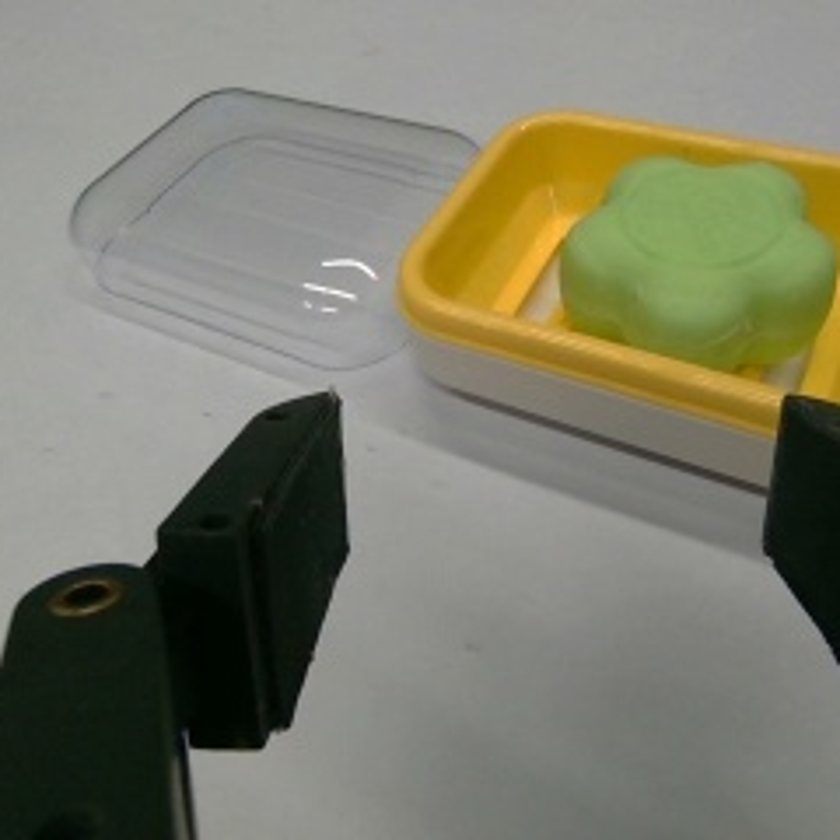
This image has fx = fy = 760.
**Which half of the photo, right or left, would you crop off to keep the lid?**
right

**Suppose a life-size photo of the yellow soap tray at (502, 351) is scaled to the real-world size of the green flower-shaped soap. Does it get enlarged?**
no

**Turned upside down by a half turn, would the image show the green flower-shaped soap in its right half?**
no

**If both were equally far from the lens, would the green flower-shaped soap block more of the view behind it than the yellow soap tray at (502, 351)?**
no

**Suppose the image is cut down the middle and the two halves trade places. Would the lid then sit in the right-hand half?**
yes

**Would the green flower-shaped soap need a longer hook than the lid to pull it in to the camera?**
no

